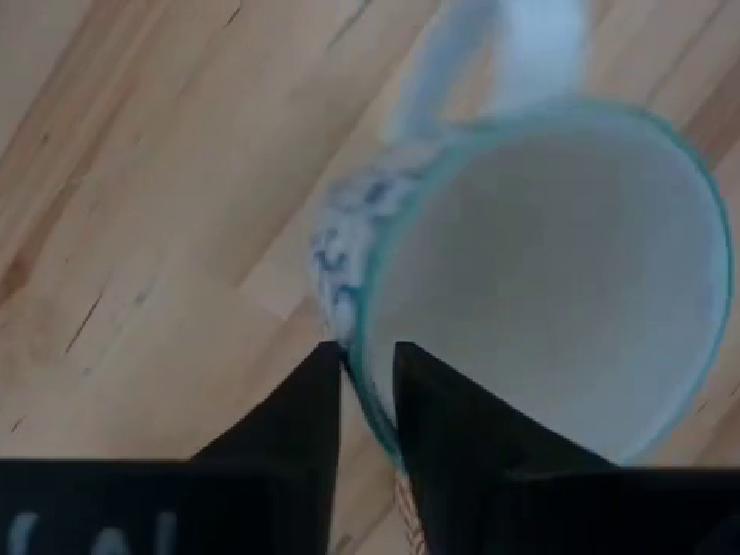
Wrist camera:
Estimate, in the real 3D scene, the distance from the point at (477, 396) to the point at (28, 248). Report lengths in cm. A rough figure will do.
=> 16
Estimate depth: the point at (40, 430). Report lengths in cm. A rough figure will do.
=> 18
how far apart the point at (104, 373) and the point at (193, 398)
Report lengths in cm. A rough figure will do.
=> 3
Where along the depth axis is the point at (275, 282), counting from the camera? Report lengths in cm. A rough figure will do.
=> 19
